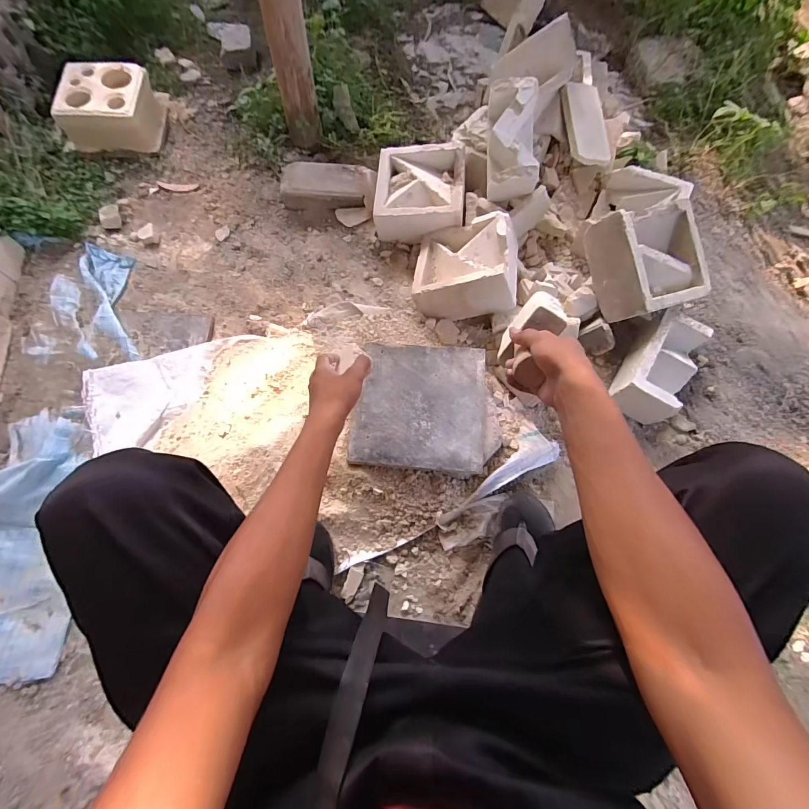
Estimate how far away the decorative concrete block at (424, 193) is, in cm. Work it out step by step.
Edges: (417, 145), (417, 243)
Real span ≈ 23.4 cm
Apparent span = 243 - 145 = 98 px
Focal length ≈ 380 px
Distance = focal length · real span / apparent span = 380 · 23.4 / 98 = 90.7 cm
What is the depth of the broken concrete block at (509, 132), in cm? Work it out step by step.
Edges: (513, 78), (512, 199)
Real span ≈ 26.7 cm
Apparent span = √((513 - 512)² + (199 - 78)²) = 121 px
Distance = focal length · real span / apparent span = 380 · 26.7 / 121 = 83.9 cm
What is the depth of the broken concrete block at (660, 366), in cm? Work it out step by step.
Edges: (688, 316), (632, 420)
Real span ≈ 23.8 cm
Apparent span = √((688 - 632)² + (420 - 316)²) = 118 px
Distance = focal length · real span / apparent span = 380 · 23.8 / 118 = 76.6 cm
